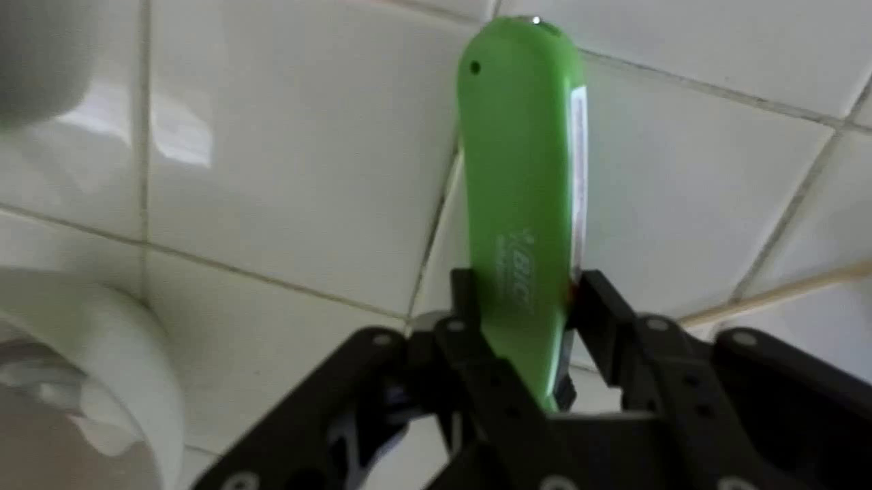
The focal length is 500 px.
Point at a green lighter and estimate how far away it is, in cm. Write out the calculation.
Location: (518, 149)
Opposite edges: (468, 217), (585, 213)
Size in the image = sqrt((585 - 468)^2 + (217 - 213)^2) = 117 px
True size: about 3.6 cm
Depth = focal length * true size / size in the image = 500 * 3.6 / 117 = 15.4 cm
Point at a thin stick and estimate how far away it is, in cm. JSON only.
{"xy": [776, 299], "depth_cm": 18.4}
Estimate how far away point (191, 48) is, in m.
0.17
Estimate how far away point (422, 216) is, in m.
0.18
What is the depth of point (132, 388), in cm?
15.8
